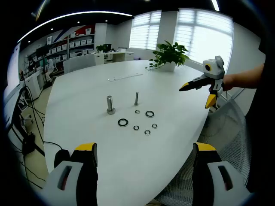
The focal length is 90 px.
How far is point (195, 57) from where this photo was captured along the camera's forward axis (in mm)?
2149

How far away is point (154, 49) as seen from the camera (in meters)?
3.121

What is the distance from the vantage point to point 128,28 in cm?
343.2

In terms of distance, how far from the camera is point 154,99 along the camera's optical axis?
44.2 centimetres

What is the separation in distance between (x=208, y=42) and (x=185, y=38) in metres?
0.790

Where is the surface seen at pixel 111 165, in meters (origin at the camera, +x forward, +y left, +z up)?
(0.178, 0.076, -0.149)

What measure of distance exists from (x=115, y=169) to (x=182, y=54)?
3.811 ft

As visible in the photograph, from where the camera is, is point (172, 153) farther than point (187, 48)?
No

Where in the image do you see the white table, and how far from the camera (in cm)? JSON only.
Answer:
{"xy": [86, 86], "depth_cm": 49.7}

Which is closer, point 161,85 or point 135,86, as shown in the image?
point 135,86

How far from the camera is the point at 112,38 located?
13.703 feet

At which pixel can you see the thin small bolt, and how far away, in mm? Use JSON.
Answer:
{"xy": [136, 98], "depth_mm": 375}

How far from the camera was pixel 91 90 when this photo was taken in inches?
17.83

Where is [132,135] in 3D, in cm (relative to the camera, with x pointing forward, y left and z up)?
(26.3, 3.0, -9.3)

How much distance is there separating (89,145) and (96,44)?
556.5 centimetres

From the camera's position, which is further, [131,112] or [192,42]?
[192,42]

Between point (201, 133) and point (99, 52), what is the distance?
3658 millimetres

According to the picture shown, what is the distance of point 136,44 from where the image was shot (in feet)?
11.851

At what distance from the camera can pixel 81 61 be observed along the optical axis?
826 mm

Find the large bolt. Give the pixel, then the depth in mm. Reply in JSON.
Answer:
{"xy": [110, 105], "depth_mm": 314}
